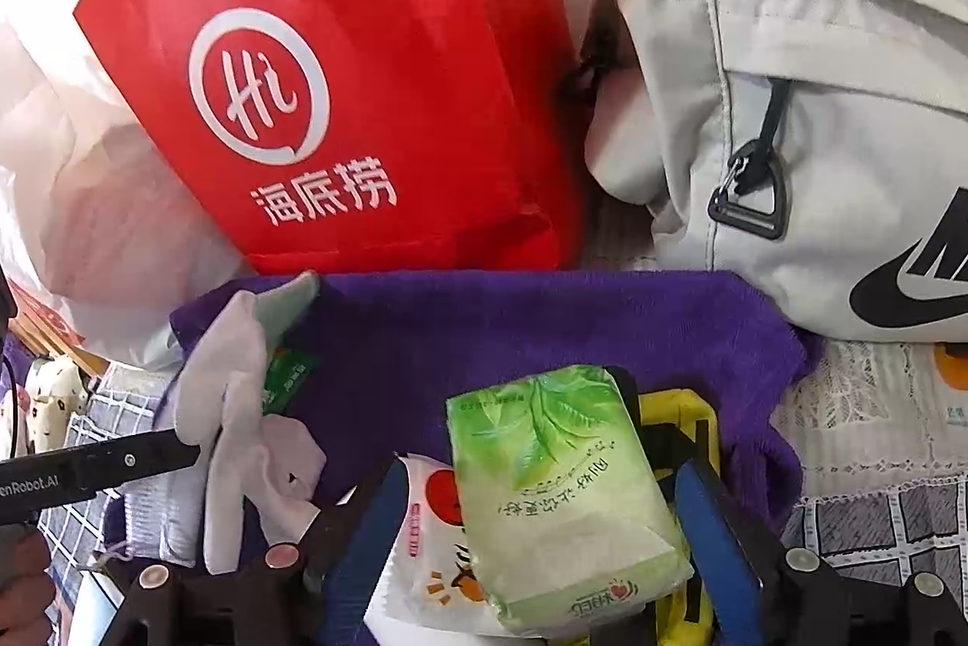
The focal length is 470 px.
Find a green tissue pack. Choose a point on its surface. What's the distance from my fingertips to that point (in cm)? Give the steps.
Where the fingertips would meet: pixel (546, 471), depth ≈ 12.9 cm
Green tissue pack: pixel (577, 541), depth ≈ 11.6 cm
Ahead = object depth - fingertip depth = 11.6 - 12.9 = -1.3 cm
Right of the fingertips ≈ 0.8 cm
Down from the fingertips ≈ 1.6 cm
Distance = √(ahead² + right² + down²) = √((-1.3)² + 0.8² + 1.6²) = 2.2 cm
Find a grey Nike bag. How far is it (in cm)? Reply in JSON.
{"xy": [871, 136], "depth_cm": 12.7}
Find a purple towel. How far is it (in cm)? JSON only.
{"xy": [398, 343], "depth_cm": 25.2}
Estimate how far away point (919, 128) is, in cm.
11.5
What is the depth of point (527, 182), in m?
0.20
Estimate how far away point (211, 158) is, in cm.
20.0
